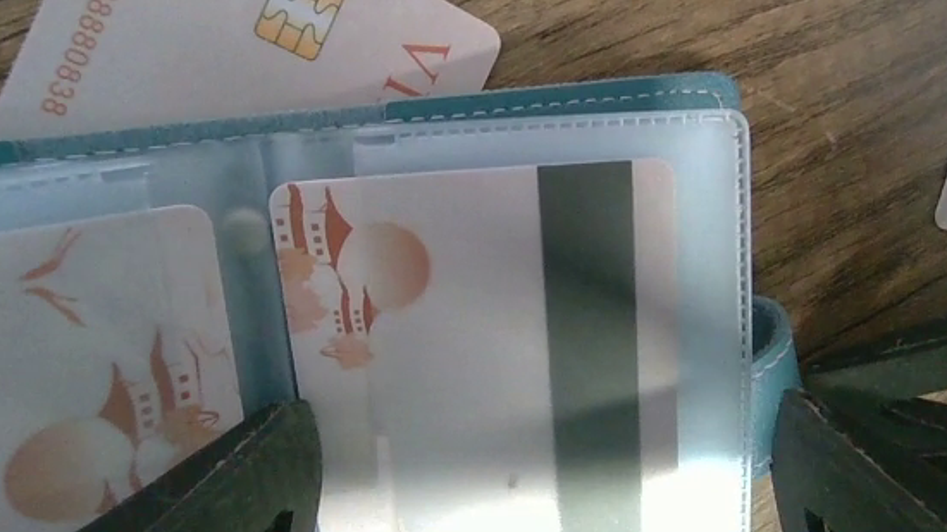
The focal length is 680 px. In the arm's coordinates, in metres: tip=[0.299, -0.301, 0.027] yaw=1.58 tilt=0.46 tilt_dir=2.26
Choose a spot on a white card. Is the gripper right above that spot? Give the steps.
White card: pixel (109, 350)
Spot straight below the gripper: (544, 434)
Gap right in the picture ≈ -0.053 m
Gap up in the picture ≈ 0.020 m
Picture right, in the arm's axes = (cos(yaw), sin(yaw)) = (cos(1.58), sin(1.58)) = (-0.009, 1.000)
Picture up, in the arm's axes = (-sin(yaw), cos(yaw)) = (-1.000, -0.009)
Move = gap right × picture right + gap up × picture up = -0.053 × (-0.009, 1.000) + 0.020 × (-1.000, -0.009) = (-0.020, -0.053) m
Goal = tip + move = (0.299, -0.301) + (-0.020, -0.053) = (0.279, -0.354) m
Length of the move = √((-0.020)² + (-0.053)²) = 0.057 m
Lined up (within 0.02 m)? 0.057 ≥ 0.02, so no
